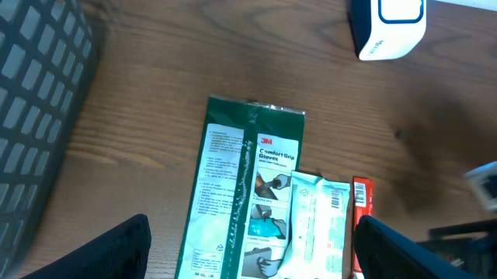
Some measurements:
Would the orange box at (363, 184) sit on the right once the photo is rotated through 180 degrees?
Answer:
no
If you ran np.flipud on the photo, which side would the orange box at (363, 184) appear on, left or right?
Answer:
right
